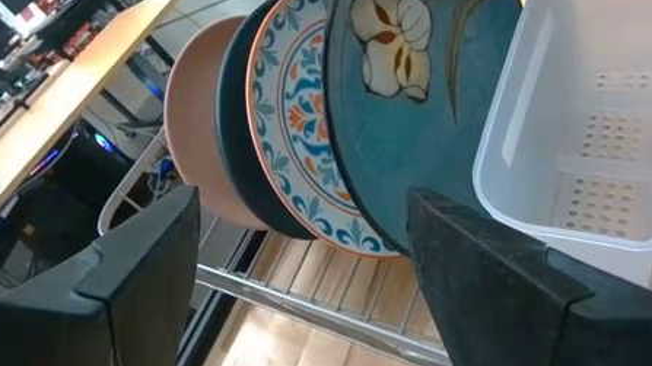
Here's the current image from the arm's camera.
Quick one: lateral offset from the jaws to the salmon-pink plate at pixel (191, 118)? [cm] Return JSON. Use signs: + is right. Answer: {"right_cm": -6.6}
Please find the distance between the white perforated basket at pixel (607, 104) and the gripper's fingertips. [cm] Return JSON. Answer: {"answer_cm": 27.0}
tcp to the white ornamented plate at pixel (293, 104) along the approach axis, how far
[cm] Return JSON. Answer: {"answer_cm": 20.0}
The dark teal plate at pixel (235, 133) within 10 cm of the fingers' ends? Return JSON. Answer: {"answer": false}
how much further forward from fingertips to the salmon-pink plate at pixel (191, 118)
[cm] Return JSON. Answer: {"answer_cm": 26.0}
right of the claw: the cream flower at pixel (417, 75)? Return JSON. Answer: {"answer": true}
